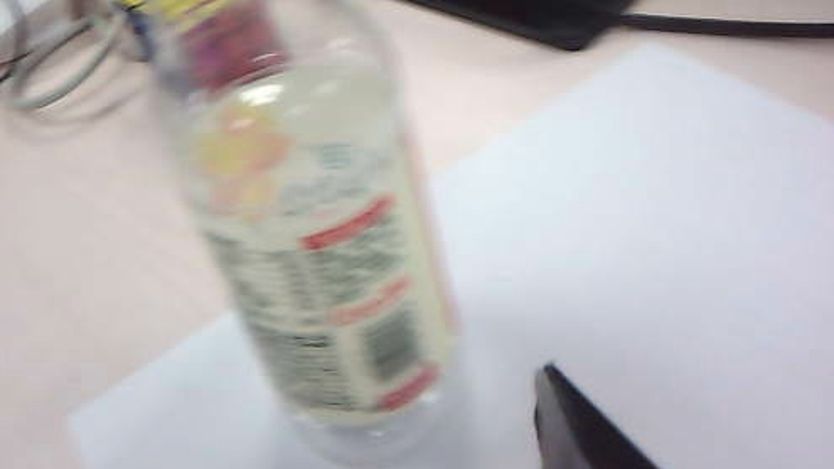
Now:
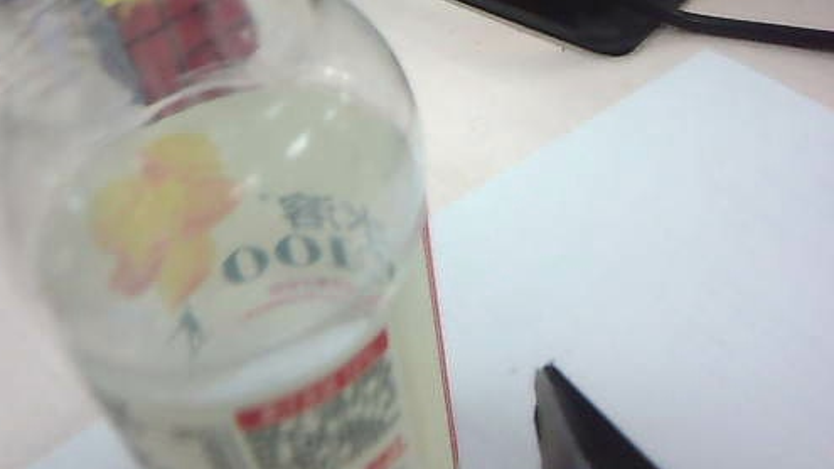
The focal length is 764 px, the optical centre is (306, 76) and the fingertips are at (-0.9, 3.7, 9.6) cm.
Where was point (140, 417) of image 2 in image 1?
[243, 249]
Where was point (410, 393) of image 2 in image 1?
[412, 246]
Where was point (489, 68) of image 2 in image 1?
[474, 65]
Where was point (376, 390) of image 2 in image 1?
[389, 234]
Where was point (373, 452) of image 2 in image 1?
[391, 278]
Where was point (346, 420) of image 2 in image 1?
[370, 251]
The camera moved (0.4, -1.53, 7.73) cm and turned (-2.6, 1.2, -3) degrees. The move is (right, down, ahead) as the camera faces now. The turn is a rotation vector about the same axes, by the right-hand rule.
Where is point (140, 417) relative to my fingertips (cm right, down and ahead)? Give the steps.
Match in image 1: (243, 249)
Lens distortion: small
Without the rotation = (243, 249) rotated by (2.6, -1.2, 3) degrees = (219, 209)
Parallax in y = 209 - 417 = -208 px
Pixels from centre = 209 - 76 = 133 px
Depth = (focal length * move down - pixels from centre * move ahead) / parallax = (764 * (-1.53) - 133 * 7.73) / (-208) = (-1168.92 - 1028.09) / (-208) = -2197.01 / (-208) = 10.6 cm
Right of the camera = (x - centre x) * depth / focal length = (140 - 306) * 10.6 / 764 = -2.3 cm
Down from the camera = (y - centre y) * depth / focal length = (417 - 76) * 10.6 / 764 = 4.7 cm
From the fingertips = (right, down, depth) - fingertips = (-2.3, 4.7, 10.6) - (-0.9, 3.7, 9.6) = (-1.4, 1.0, 1.0) cm
Between the fingers? maybe
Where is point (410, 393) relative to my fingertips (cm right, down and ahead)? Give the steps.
Match in image 1: (412, 246)
Lens distortion: small
Without the rotation = (412, 246) rotated by (2.6, -1.2, 3) degrees = (387, 214)
Parallax in y = 214 - 393 = -179 px
Pixels from centre = 214 - 76 = 138 px
Depth = (focal length * move down - pixels from centre * move ahead) / parallax = (764 * (-1.53) - 138 * 7.73) / (-179) = (-1168.92 - 1066.74) / (-179) = -2235.66 / (-179) = 12.5 cm
Right of the camera = (x - centre x) * depth / focal length = (410 - 306) * 12.5 / 764 = 1.7 cm
Down from the camera = (y - centre y) * depth / focal length = (393 - 76) * 12.5 / 764 = 5.2 cm
From the fingertips = (right, down, depth) - fingertips = (1.7, 5.2, 12.5) - (-0.9, 3.7, 9.6) = (2.6, 1.5, 2.9) cm
Between the fingers? no
